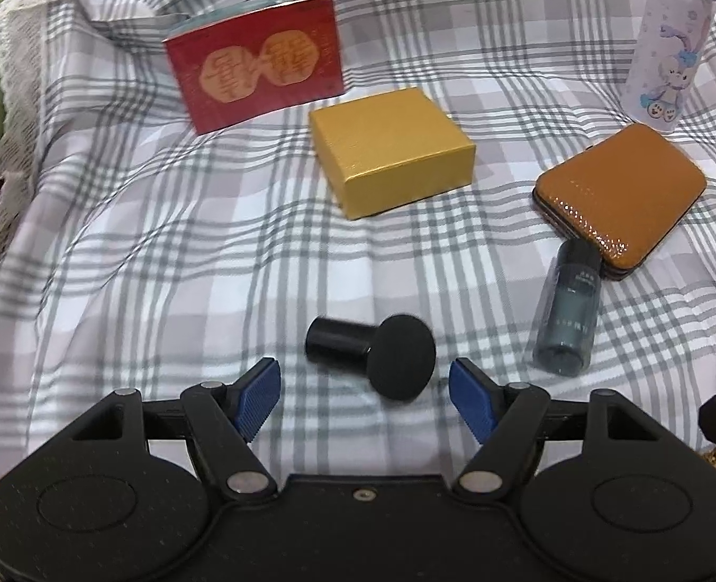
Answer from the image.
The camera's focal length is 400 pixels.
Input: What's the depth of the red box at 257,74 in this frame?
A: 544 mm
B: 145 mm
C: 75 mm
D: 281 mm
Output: D
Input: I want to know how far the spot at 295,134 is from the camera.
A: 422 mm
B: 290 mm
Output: B
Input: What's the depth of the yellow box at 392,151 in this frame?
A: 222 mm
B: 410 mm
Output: A
